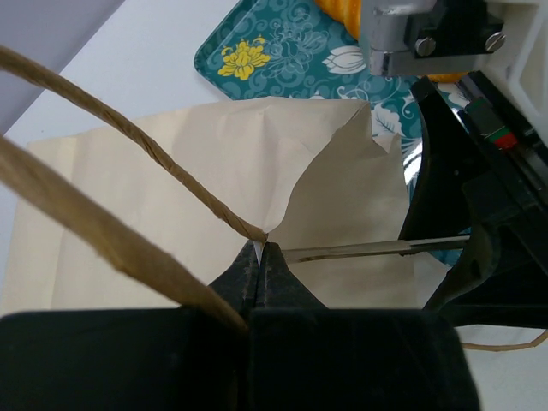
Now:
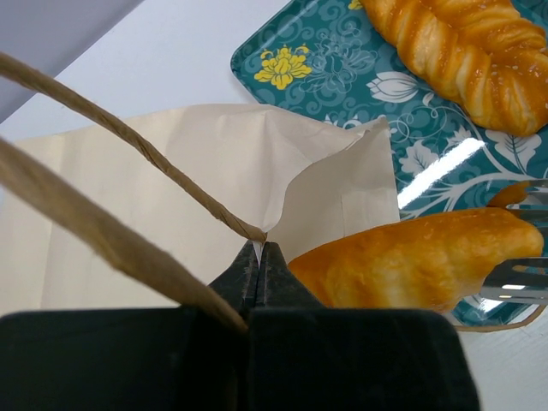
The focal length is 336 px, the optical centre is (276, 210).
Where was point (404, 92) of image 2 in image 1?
[358, 63]
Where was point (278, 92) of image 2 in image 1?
[242, 82]
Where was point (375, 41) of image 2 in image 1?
[324, 22]
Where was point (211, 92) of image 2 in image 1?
[180, 94]
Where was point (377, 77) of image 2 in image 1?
[331, 53]
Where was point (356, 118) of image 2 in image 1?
[318, 94]
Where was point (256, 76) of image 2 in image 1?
[220, 72]
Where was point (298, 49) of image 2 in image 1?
[255, 40]
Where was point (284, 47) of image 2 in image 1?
[242, 41]
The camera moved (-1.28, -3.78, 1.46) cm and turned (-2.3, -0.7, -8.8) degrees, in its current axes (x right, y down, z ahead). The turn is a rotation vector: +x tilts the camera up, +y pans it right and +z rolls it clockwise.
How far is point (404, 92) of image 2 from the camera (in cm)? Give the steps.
Match in image 1: (358, 63)
Lens distortion: small
Corrected for the turn = (358, 63) rotated by (2.3, 0.7, 8.8) degrees = (387, 61)
Shift in y = 61 - 92 = -31 px
Pixels from centre = 61 - 210 = -149 px
Depth = (focal length * move down - pixels from centre * move ahead) / shift = (336 * (-3.78) - (-149) * 1.46) / (-31) = (-1270.08 - (-217.54)) / (-31) = -1052.54 / (-31) = 34.0 cm
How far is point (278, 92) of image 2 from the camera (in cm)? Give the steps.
Match in image 1: (242, 82)
Lens distortion: small
Corrected for the turn = (242, 82) rotated by (2.3, 0.7, 8.8) degrees = (267, 63)
Shift in y = 63 - 92 = -29 px
Pixels from centre = 63 - 210 = -147 px
Depth = (focal length * move down - pixels from centre * move ahead) / shift = (336 * (-3.78) - (-147) * 1.46) / (-29) = (-1270.08 - (-214.62)) / (-29) = -1055.46 / (-29) = 36.4 cm
